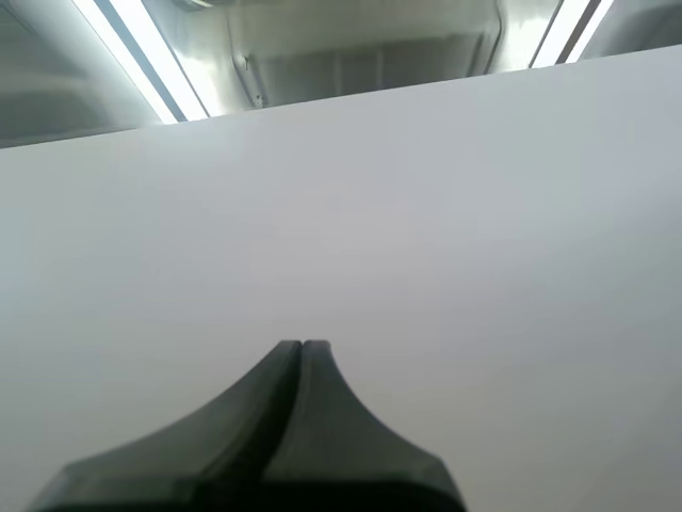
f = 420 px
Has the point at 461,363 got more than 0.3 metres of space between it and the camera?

yes

